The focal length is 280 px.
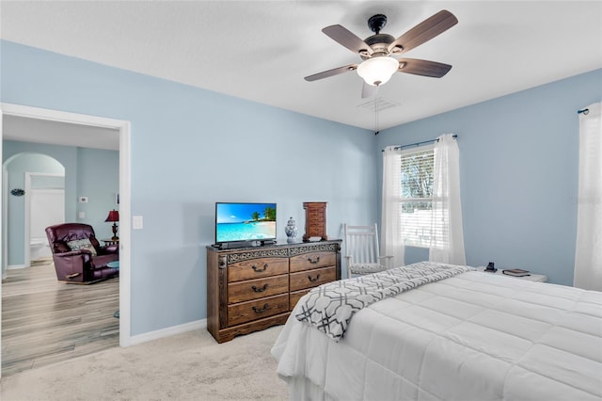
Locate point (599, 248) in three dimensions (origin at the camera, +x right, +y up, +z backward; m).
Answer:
(2.79, -0.44, -2.64)

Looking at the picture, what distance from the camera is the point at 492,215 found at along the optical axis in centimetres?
352

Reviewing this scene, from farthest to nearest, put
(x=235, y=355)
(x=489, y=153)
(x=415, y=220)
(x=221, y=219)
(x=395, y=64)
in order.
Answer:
(x=415, y=220) > (x=489, y=153) > (x=221, y=219) > (x=235, y=355) > (x=395, y=64)

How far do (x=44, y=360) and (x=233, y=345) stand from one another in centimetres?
159

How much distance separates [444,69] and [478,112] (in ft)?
6.78

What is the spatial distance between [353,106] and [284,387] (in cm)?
323

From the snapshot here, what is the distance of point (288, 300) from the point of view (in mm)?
3227

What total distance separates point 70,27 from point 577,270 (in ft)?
16.1

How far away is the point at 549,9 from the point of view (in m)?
1.92

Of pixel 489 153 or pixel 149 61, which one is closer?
pixel 149 61

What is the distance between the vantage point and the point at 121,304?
2.73m

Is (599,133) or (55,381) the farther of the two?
(599,133)

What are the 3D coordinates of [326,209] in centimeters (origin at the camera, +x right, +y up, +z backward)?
(38, -13, -418)

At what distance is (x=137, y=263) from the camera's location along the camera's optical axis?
9.19 feet

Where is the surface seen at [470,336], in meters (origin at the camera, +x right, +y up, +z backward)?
(0.75, -0.60, -1.24)

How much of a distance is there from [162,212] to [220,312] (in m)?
1.19

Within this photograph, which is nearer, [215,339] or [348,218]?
[215,339]

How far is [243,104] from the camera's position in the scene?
3484 millimetres

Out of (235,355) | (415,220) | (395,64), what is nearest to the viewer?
(395,64)

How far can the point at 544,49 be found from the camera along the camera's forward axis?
2408mm

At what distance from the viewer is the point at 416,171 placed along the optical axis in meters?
4.35

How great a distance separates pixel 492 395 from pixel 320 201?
3.25 metres

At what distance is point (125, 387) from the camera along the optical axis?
208cm
